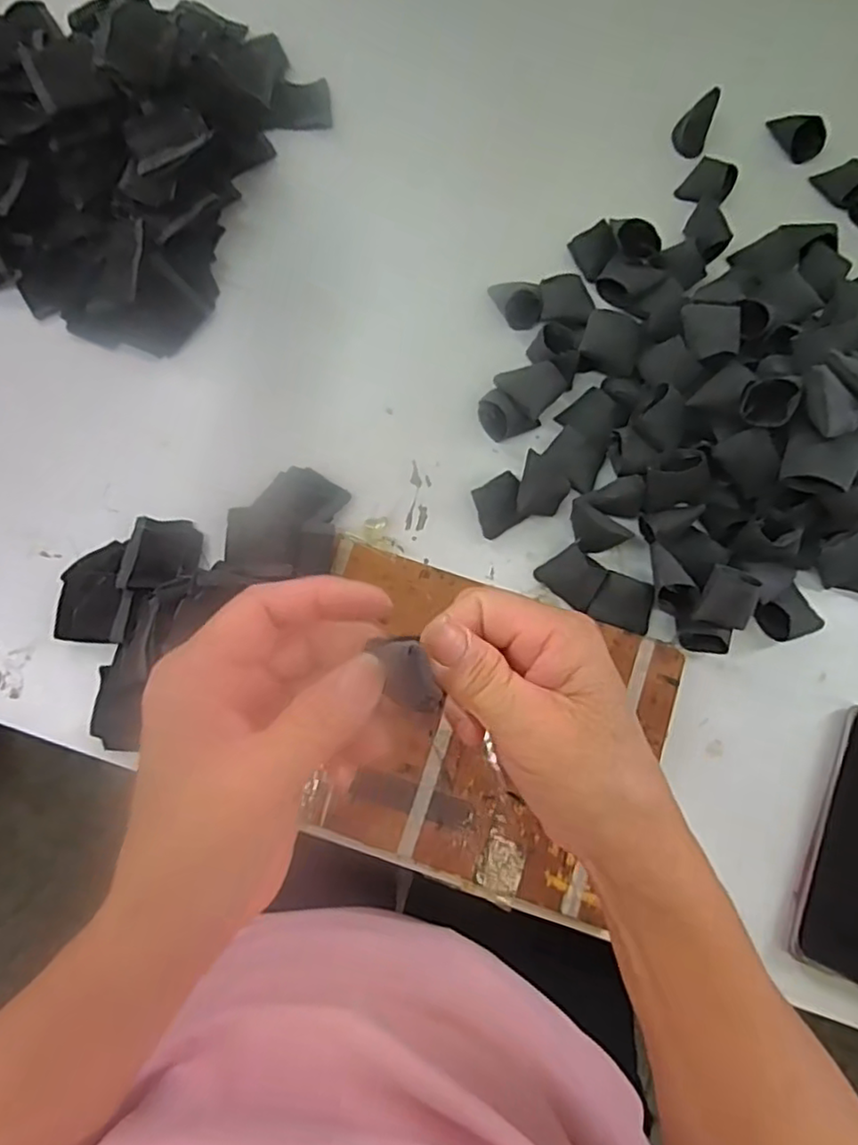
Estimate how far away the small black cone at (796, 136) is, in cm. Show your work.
Endpoints: (765, 127), (826, 127)
Real span ≈ 4.9 cm
Span in pixels = 826 - 765 = 61 px
Focal length ≈ 650 px
Depth = focal length × real span / span in pixels = 650 × 4.9 / 61 = 52.2 cm
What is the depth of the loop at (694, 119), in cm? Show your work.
Endpoints: (714, 86), (691, 159)
Real span ≈ 6.1 cm
Span in pixels = √((714 - 691)² + (159 - 86)²) = 77 px
Depth = focal length × real span / span in pixels = 650 × 6.1 / 77 = 51.5 cm
